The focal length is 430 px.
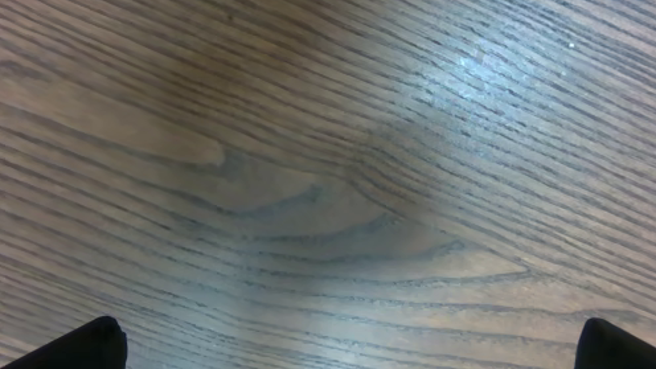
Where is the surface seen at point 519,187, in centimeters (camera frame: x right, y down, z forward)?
(7.6, 0.1, 16.7)

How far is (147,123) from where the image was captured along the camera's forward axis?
0.168 m

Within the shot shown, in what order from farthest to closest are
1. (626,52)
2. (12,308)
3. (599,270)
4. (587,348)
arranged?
(12,308) → (599,270) → (626,52) → (587,348)

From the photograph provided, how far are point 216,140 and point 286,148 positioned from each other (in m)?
0.027

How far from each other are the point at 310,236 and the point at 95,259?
0.305ft

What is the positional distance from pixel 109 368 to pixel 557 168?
0.528 ft

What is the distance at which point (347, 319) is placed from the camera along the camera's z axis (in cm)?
18.8

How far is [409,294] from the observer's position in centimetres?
18.3

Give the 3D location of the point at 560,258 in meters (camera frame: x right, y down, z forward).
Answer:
(0.098, 0.031, 0.175)

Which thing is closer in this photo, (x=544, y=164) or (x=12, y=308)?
(x=544, y=164)

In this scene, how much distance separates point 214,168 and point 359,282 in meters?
0.076

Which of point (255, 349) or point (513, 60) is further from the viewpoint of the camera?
point (255, 349)

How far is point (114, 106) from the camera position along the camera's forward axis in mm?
167

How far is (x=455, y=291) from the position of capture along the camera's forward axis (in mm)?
182

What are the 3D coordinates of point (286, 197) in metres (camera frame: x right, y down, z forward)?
(-0.017, 0.005, 0.174)

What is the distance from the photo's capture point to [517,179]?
167mm

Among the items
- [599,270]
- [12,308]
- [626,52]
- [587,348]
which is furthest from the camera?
[12,308]

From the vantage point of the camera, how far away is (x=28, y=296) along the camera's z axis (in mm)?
194

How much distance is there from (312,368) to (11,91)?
0.168 meters

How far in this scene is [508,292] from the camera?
0.181m

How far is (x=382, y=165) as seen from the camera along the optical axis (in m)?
0.168

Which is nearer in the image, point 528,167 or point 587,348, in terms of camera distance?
point 587,348

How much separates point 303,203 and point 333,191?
0.013m
